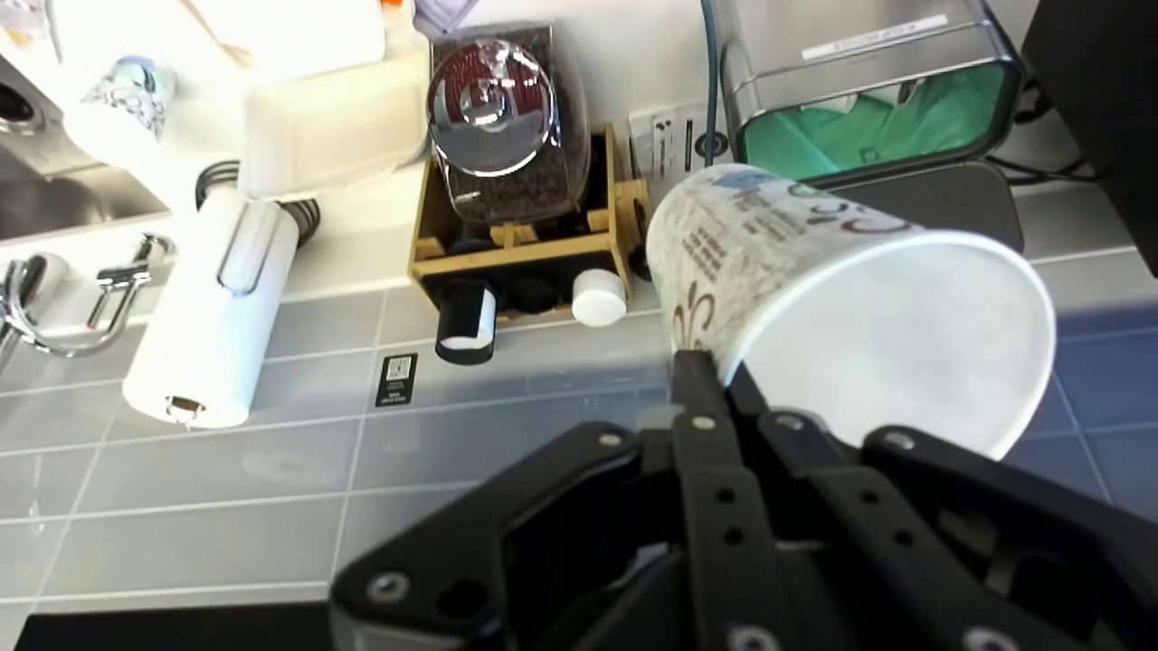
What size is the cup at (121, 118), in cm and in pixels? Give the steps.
Actual size ≈ 13.8 cm
Edge pixels: (88, 153), (170, 68)
Size in pixels = √((170 - 88)² + (153 - 68)²) = 118 px
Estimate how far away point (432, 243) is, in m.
0.805
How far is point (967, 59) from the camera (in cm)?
56.3
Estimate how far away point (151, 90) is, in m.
0.734
